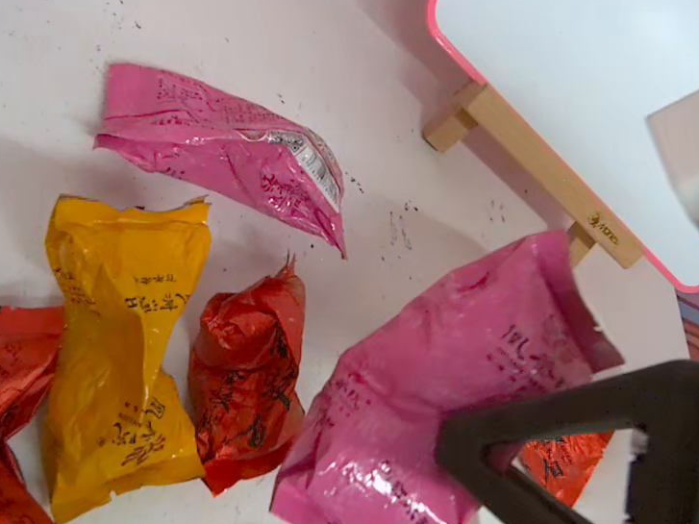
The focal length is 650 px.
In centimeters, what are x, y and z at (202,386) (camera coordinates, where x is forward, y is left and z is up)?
(25.8, 6.0, -4.6)

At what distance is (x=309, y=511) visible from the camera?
0.748 feet

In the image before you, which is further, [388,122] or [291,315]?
[388,122]

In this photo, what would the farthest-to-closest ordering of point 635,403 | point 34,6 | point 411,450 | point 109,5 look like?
1. point 109,5
2. point 34,6
3. point 411,450
4. point 635,403

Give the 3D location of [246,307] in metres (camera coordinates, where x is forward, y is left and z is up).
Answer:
(0.252, 0.041, -0.016)

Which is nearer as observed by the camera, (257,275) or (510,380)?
(510,380)

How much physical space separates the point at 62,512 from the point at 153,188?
13.4cm

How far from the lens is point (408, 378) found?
9.14 inches

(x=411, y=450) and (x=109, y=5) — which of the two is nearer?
(x=411, y=450)

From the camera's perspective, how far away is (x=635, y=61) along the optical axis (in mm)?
447

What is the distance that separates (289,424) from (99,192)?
0.121 m

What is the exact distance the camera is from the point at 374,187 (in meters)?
0.401

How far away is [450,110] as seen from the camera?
448 millimetres

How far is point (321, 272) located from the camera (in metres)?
0.347

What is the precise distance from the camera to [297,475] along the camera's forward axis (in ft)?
0.742

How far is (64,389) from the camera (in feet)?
0.691

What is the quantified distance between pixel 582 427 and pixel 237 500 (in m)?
0.143

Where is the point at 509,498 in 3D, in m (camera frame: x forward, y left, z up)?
(0.208, -0.048, -0.068)

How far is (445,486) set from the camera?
0.750ft

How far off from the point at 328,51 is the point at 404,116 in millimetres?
72

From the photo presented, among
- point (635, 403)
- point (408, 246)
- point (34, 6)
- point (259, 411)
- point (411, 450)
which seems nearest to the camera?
point (635, 403)

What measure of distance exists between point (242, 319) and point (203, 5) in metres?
0.190

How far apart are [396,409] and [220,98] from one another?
16.0 centimetres
